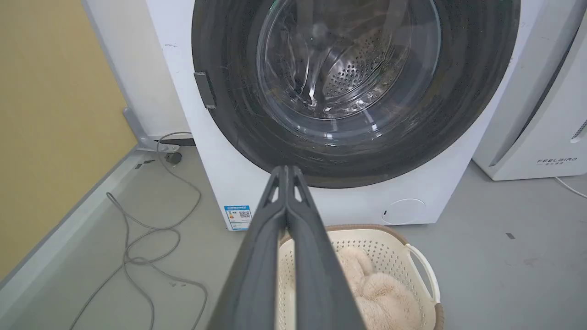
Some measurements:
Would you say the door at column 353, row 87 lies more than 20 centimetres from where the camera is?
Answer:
Yes
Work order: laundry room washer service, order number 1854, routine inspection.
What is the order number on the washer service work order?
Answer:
The work order number is 1854.
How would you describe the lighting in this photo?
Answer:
Fairly even and soft
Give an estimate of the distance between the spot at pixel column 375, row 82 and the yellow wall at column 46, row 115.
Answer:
About 93.0 centimetres
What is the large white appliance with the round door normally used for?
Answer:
It is normally used for washing clothes and other laundry.
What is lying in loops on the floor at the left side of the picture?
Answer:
It is a long grey cable.
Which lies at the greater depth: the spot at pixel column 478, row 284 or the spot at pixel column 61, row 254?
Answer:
The spot at pixel column 61, row 254
